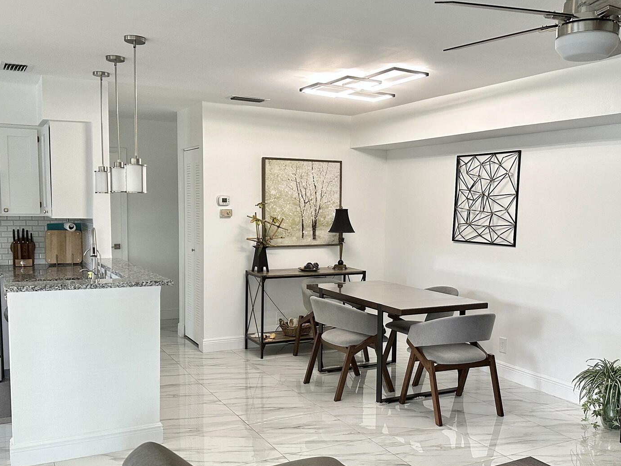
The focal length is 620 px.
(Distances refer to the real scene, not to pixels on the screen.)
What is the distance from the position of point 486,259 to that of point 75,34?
3899 millimetres

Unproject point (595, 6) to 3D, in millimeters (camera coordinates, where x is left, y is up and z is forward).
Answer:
(-1019, 807, 2219)

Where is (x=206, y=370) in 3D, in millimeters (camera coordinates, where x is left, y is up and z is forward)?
(961, -1277, 5730)

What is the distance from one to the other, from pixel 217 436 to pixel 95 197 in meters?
2.36

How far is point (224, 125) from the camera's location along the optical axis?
6.37m

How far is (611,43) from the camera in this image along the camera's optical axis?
7.55 ft

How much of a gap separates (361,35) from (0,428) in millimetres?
3473

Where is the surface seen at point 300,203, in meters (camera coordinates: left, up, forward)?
(0.10, 0.32, 6.81)

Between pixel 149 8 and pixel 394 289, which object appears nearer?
pixel 149 8

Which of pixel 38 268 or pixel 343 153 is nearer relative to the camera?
pixel 38 268

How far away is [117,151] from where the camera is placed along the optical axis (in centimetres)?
708

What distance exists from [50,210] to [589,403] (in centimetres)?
450

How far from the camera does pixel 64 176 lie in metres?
5.27

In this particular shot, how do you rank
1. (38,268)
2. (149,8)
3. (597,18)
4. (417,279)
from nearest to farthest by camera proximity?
1. (597,18)
2. (149,8)
3. (38,268)
4. (417,279)

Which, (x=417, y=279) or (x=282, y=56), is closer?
(x=282, y=56)

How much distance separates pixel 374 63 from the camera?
4.34 metres

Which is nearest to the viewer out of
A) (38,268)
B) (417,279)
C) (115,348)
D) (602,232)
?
(115,348)

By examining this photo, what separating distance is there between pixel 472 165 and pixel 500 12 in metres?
2.96

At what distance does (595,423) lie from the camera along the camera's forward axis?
14.1ft

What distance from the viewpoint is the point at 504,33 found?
11.3 feet

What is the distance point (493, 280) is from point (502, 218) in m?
0.58

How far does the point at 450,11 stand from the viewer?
3110 millimetres

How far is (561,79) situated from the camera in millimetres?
4456
